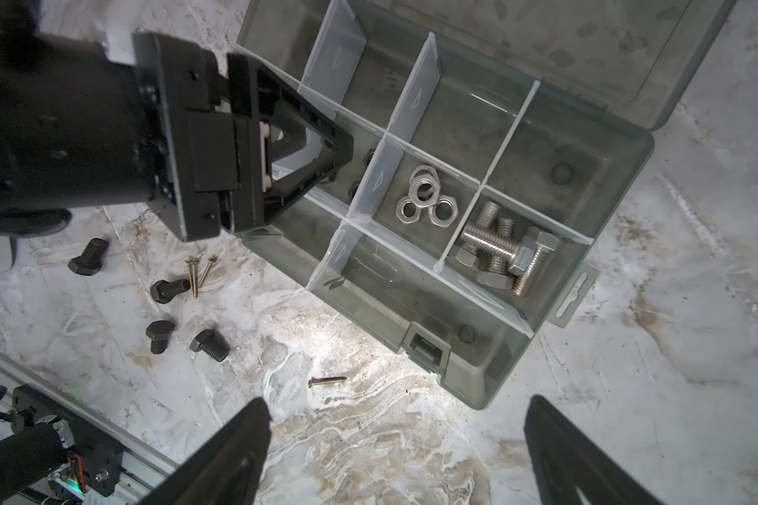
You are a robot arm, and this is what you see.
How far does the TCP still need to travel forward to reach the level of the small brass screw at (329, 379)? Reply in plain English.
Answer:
The remaining forward travel before the fingers are even with the small brass screw at (329, 379) is 5.4 inches.
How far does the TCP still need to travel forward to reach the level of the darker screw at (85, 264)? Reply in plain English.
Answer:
The remaining forward travel before the fingers are even with the darker screw at (85, 264) is 9.3 inches.
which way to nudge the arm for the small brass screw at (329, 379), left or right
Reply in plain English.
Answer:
Measured against the claw, the small brass screw at (329, 379) lies left.
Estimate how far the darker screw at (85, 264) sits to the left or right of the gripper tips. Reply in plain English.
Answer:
Lining my fingers up with the darker screw at (85, 264) takes a sideways move of 14.5 inches to the left.
